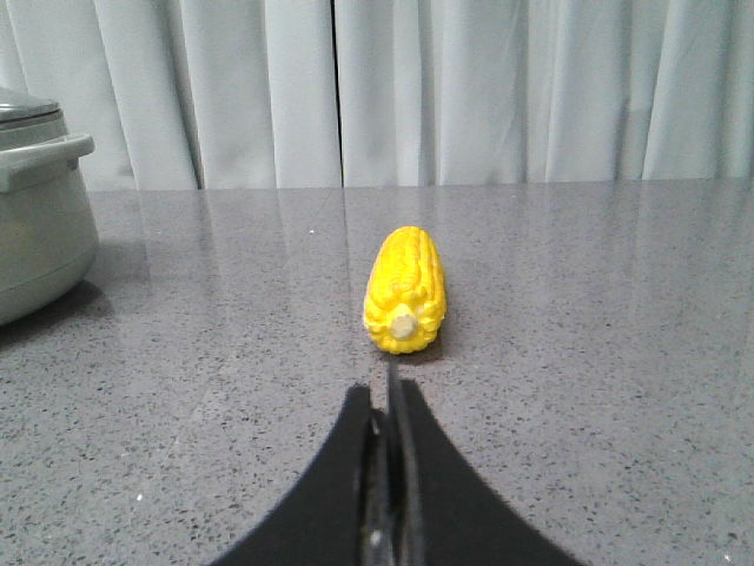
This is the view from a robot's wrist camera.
- With depth held fixed, what translation aligns the gripper with the pot side handle at (27, 165)? Roughly is fine. Reply in plain English.
- Approximately 22 centimetres left and 0 centimetres up.
- Suppose you drive the end effector forward by 60 centimetres. Would you still come up short of the pot side handle at (27, 165)?
- no
- How far in front of the end effector tip, along its axis, is the corn at (404, 300)? Roughly is fine. Reply in plain English.
- Roughly 20 centimetres.
